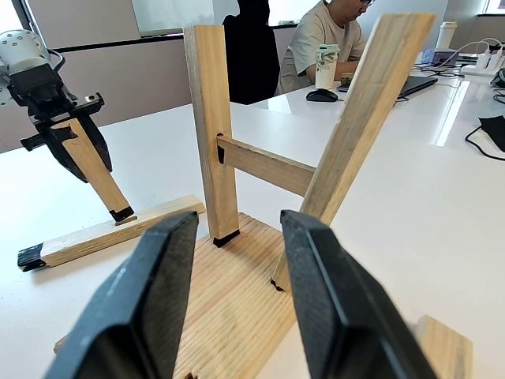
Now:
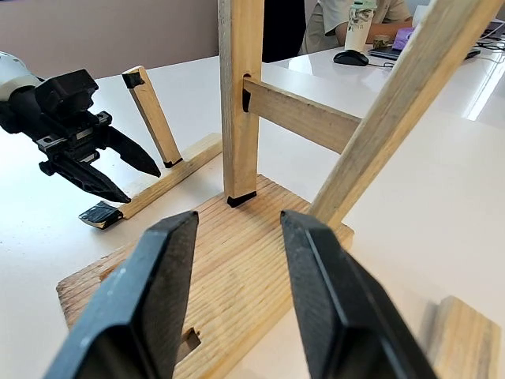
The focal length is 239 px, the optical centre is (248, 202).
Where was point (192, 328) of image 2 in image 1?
[190, 374]
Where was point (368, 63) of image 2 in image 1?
[337, 99]
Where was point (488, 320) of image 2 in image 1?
[459, 336]
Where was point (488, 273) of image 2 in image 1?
[460, 289]
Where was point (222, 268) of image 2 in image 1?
[214, 309]
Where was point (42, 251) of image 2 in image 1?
[40, 306]
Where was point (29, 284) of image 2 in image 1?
[29, 341]
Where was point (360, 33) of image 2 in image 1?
[328, 73]
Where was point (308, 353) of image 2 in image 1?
on the gripper
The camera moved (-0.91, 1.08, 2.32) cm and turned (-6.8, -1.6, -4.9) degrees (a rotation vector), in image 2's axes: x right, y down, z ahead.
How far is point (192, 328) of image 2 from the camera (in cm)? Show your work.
In image 1: (190, 374)
Lens distortion: small
With the camera's turn undone = (190, 374) rotated by (6.8, 1.6, 4.9) degrees = (189, 329)
Shift in x = 189 - 192 = -3 px, too small to triangulate
Depth by eye ≈ 16.1 cm
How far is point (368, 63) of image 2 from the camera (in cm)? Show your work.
In image 1: (337, 99)
Lens distortion: small
With the camera's turn undone = (337, 99) rotated by (6.8, 1.6, 4.9) degrees = (361, 71)
Shift in y = 71 - 63 = 8 px, too small to triangulate
Depth by eye ≈ 74.2 cm
